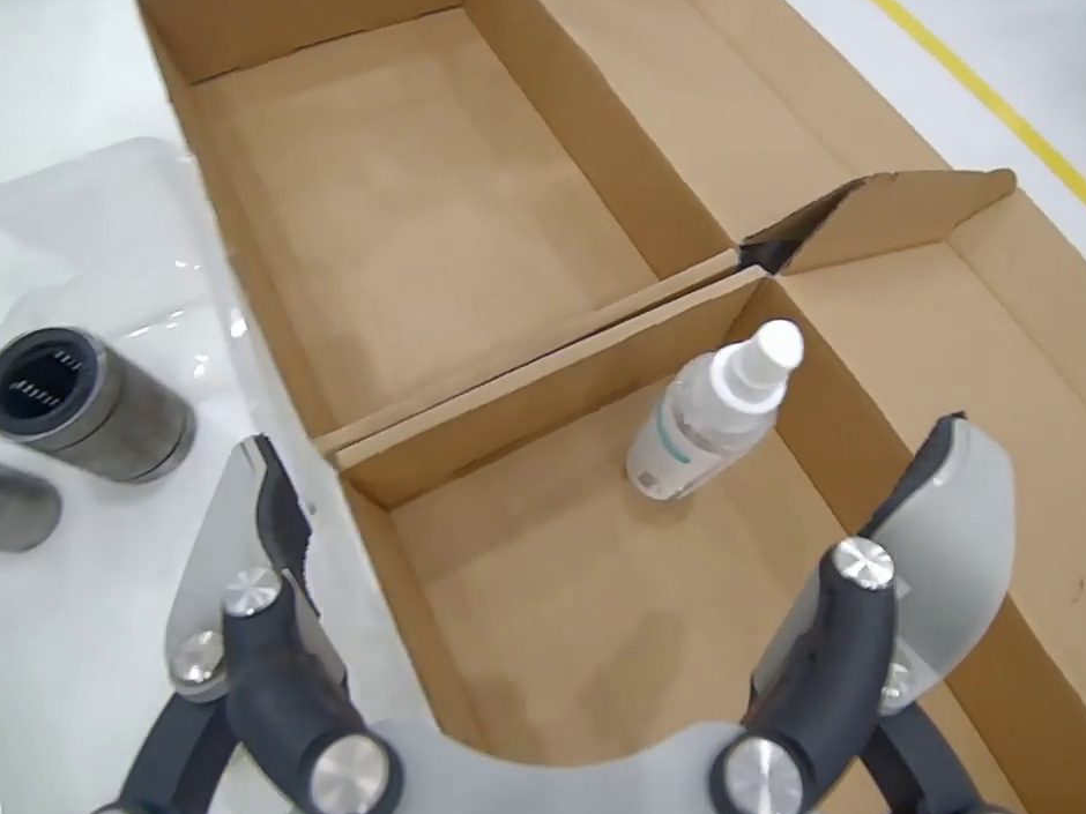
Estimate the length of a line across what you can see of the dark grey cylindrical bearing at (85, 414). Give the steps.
True size ~ 5.1 cm
Edges: (67, 461), (112, 348)
Size in the image = sqrt((112 - 67)**2 + (461 - 348)**2) = 122 px
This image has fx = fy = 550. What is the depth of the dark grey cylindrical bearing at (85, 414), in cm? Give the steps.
Distance = focal length * true size / size in the image = 550 * 5.1 / 122 = 23.0 cm
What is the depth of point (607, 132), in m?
0.320
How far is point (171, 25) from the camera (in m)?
0.325
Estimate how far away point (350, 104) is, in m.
0.364
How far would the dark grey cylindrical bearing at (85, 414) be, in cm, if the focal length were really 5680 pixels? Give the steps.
Distance = focal length * true size / size in the image = 5680 * 5.1 / 122 = 237.4 cm
